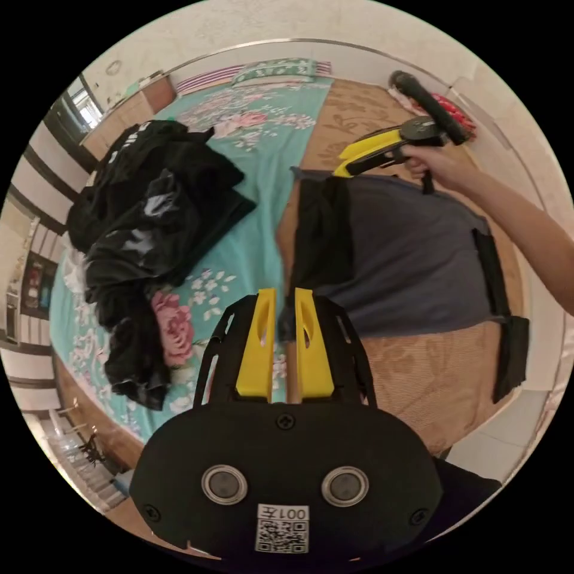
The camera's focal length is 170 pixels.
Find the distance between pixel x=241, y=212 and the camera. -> 27 centimetres
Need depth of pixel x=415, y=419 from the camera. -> 20 centimetres
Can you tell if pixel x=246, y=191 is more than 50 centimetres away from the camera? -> No
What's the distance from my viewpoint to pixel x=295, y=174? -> 31 centimetres
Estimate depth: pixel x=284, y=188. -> 30 centimetres
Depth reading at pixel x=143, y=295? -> 24 centimetres
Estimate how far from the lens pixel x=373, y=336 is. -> 24 centimetres
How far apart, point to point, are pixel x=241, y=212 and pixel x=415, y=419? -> 50 centimetres
